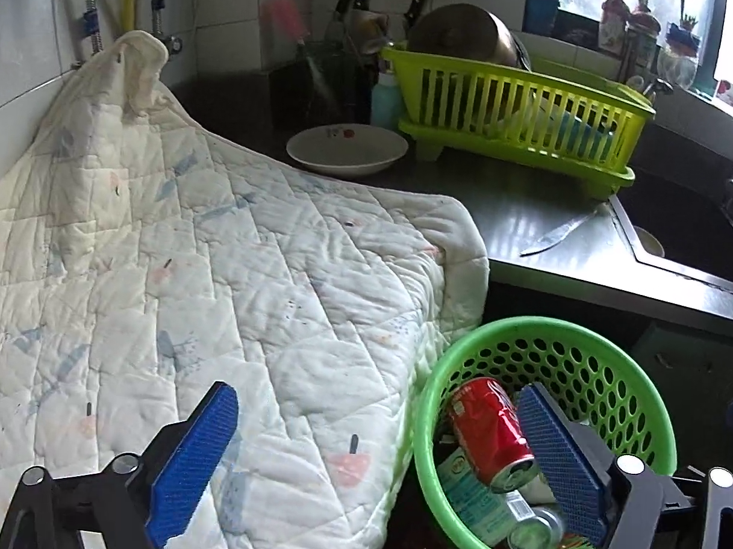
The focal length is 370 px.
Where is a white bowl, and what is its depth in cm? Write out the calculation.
Location: (343, 149)
Endpoints: (286, 150), (406, 150)
Span in pixels = 406 - 286 = 120 px
Physical span ~ 18.1 cm
Distance from the camera = focal length * physical span / span in pixels = 370 * 18.1 / 120 = 55.8 cm
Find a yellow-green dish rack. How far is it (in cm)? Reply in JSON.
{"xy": [554, 116], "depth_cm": 46.4}
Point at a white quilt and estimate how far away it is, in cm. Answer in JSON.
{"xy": [146, 260], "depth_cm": 35.9}
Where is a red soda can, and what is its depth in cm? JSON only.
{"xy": [490, 437], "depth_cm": 29.9}
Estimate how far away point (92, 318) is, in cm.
29.3
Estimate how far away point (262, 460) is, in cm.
21.8
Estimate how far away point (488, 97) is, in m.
0.470
